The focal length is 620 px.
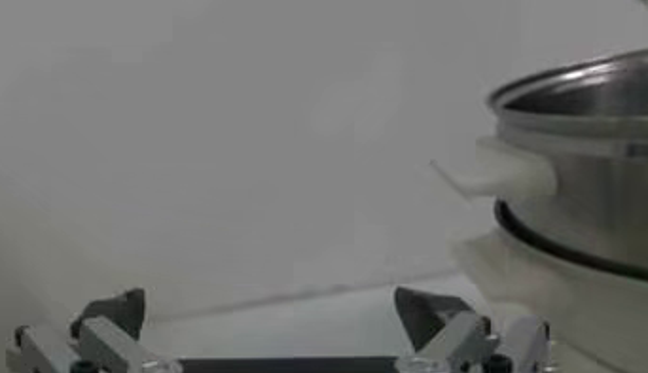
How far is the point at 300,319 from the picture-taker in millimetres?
646

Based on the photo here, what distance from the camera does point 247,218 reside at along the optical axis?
67.2 centimetres

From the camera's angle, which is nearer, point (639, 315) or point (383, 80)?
point (639, 315)

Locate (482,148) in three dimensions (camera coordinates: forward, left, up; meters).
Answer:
(0.369, -0.089, 0.022)

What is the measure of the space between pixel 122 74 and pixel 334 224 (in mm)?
275

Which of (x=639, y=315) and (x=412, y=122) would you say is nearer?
(x=639, y=315)

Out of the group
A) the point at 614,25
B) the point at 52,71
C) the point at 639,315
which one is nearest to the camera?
the point at 639,315

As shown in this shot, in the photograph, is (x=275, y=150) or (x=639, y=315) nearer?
(x=639, y=315)

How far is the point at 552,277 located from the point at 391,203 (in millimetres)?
351

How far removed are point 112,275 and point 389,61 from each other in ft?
1.24

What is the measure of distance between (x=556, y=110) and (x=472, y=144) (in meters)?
0.11

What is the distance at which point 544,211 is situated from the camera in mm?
338

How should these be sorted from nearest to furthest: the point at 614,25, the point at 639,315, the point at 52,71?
the point at 639,315 < the point at 52,71 < the point at 614,25

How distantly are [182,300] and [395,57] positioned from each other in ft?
1.14

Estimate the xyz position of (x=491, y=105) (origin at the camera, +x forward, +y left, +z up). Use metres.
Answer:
(0.390, -0.100, 0.050)

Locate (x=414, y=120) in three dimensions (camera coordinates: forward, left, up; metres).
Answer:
(0.664, -0.091, 0.070)

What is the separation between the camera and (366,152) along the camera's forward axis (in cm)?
66.7

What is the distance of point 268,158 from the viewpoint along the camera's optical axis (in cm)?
65.8

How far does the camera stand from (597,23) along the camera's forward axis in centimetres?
65.9

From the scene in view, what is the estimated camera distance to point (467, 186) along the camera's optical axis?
332 mm

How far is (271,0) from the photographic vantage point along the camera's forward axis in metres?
0.62

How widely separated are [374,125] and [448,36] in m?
0.12

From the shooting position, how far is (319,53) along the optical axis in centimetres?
63.7
